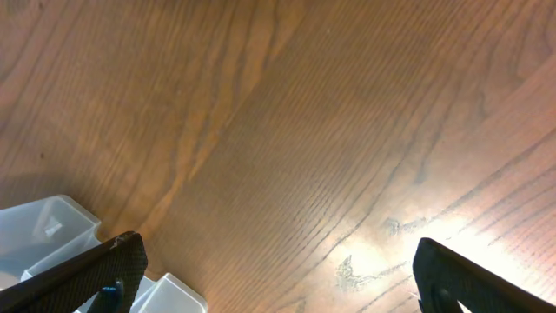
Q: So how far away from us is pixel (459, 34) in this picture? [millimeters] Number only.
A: 230
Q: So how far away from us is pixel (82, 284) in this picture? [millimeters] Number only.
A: 72
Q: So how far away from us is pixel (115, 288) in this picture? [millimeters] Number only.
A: 85
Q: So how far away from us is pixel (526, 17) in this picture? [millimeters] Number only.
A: 219
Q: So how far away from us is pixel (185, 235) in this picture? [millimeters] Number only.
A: 326
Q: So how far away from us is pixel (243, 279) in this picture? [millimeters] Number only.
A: 324
